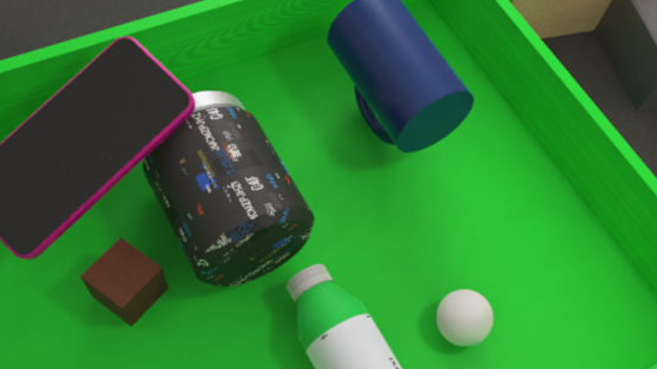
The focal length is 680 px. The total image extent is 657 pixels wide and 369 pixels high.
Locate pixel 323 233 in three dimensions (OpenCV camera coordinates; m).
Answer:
(-0.004, 0.038, 0.520)

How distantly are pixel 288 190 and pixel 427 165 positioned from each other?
0.156 meters

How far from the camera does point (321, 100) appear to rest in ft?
1.919

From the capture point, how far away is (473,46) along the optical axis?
61.6 centimetres

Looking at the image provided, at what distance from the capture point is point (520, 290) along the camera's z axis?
20.05 inches

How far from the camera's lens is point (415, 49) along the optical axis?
0.487 metres

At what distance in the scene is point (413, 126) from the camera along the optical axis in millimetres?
484

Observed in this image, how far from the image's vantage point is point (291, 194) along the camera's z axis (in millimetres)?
449

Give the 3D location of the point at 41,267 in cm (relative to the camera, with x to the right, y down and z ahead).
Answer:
(-19.8, 5.8, 48.9)

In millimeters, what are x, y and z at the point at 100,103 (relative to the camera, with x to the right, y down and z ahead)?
(-146, -51, 457)

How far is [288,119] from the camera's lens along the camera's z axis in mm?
572

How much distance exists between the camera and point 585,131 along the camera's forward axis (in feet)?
1.713

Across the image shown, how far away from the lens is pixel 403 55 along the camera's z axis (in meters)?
0.485
